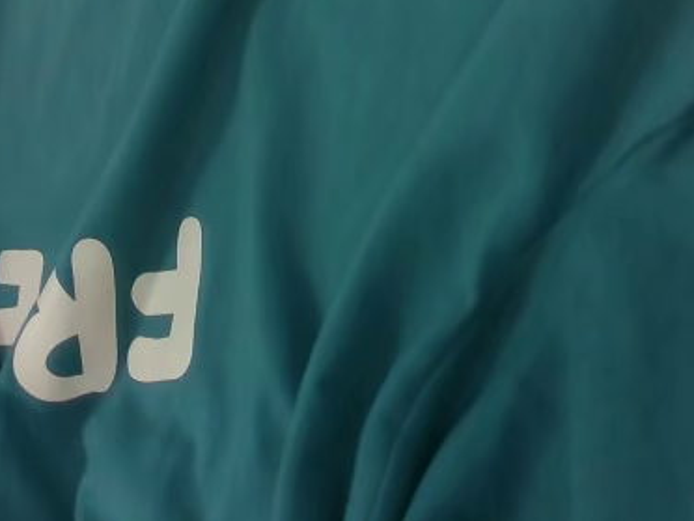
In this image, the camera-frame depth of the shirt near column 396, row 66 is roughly 28.0 cm.
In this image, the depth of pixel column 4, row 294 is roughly 40.0 cm.
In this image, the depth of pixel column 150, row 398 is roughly 32.7 cm.
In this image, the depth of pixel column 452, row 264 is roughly 25.0 cm.
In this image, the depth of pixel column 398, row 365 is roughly 25.5 cm.
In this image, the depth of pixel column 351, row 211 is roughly 28.1 cm.
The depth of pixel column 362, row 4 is 29.1 cm.
